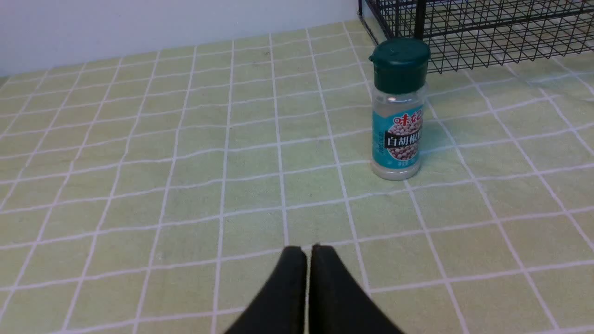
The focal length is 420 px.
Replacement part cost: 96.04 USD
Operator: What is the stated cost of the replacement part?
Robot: The replacement part costs 96.04 USD.
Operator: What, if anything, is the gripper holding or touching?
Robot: Nothing
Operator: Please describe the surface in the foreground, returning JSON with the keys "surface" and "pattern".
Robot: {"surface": "tiled", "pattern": "grid of pale lines"}
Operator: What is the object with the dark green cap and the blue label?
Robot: A small shaker bottle
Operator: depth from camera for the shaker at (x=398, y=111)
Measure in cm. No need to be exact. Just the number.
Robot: 29
